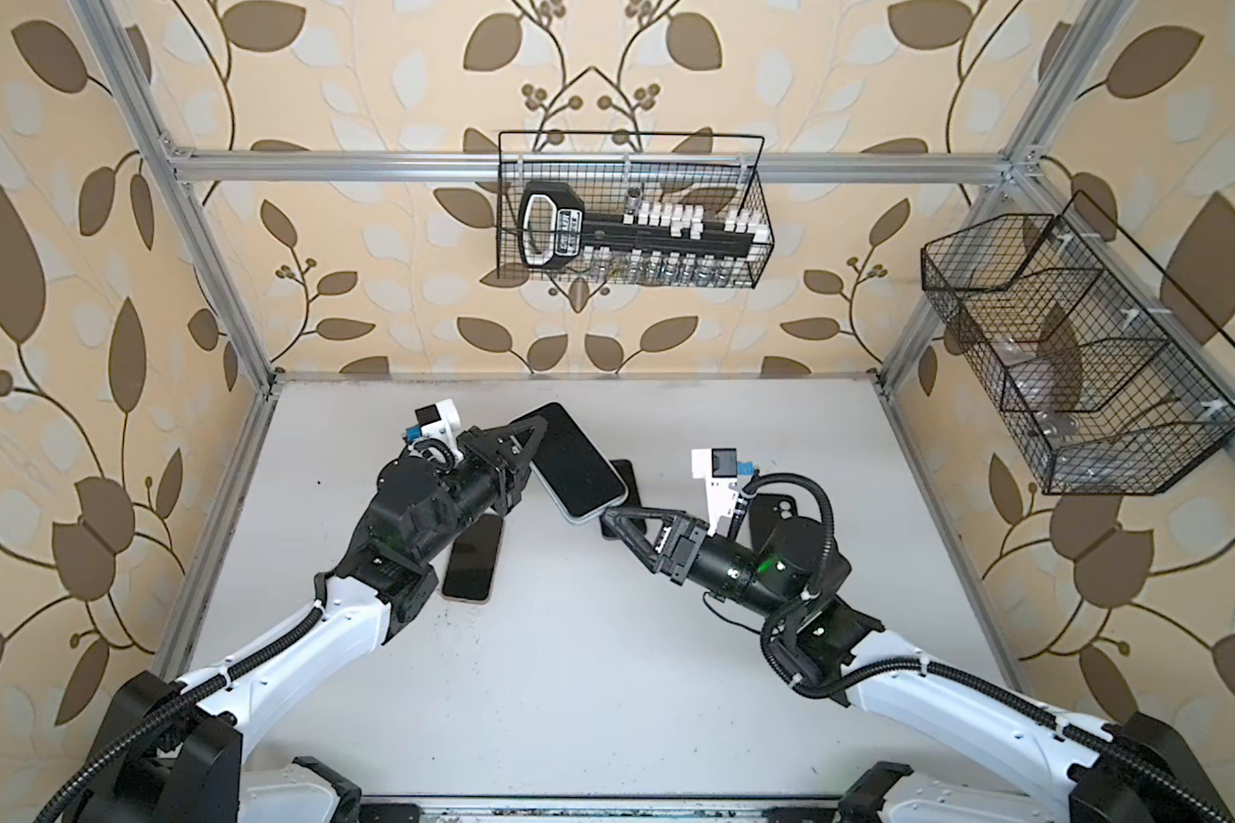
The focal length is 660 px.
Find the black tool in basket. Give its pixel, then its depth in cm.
(555, 231), 85.2 cm
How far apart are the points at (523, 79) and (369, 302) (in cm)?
45.4
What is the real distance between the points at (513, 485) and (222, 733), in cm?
35.9
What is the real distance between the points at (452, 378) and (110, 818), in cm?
89.0
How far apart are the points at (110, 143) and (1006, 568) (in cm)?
140.6
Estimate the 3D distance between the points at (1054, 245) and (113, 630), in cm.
129.9
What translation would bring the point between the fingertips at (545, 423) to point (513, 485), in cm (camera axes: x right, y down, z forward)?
-3.4, 6.7, -4.7
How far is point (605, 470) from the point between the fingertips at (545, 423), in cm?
9.1
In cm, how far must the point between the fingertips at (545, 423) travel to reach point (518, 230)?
27.8
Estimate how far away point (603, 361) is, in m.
1.24
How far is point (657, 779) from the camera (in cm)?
80.2
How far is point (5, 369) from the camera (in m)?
0.68
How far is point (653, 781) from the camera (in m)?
0.80
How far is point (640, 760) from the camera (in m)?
0.81
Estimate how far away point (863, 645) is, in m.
0.58
